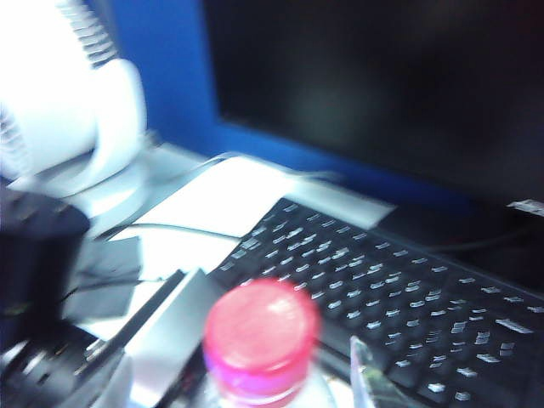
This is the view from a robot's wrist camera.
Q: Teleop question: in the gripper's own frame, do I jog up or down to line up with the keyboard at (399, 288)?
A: down
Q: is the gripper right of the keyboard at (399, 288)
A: No
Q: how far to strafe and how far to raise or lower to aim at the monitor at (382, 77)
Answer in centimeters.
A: right by 8.3 / up by 1.0
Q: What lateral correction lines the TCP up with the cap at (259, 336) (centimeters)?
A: right by 0.3
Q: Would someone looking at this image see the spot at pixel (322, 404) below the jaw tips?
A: Yes
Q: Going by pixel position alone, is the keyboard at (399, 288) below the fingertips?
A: No
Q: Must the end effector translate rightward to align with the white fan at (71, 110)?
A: No
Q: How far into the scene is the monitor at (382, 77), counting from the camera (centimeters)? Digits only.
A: 29.1
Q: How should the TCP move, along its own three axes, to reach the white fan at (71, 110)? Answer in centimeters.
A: left by 23.4 / down by 6.1 / forward by 36.9
